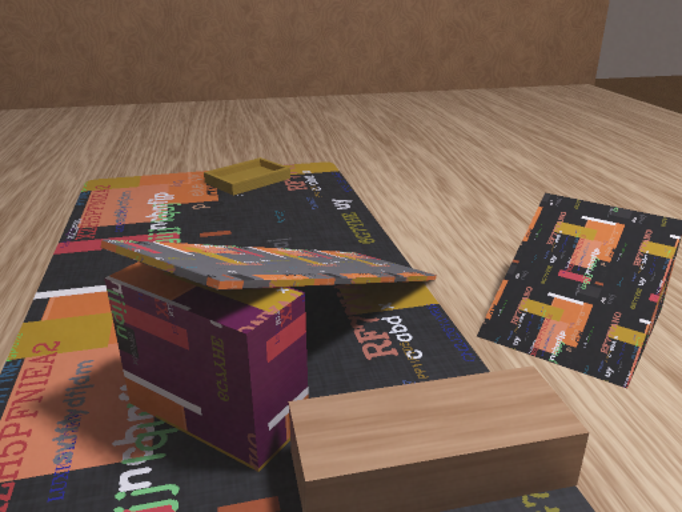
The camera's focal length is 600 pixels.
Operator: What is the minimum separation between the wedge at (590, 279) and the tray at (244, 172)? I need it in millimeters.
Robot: 287
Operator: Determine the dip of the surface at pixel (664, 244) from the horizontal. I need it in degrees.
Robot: 32
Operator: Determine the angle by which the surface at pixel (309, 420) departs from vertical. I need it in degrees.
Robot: 90
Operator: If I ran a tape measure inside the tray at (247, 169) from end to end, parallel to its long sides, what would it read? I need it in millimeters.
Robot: 65
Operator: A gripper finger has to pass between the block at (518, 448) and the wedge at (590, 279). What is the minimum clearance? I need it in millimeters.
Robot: 51
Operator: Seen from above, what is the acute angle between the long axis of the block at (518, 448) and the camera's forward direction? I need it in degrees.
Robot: 78
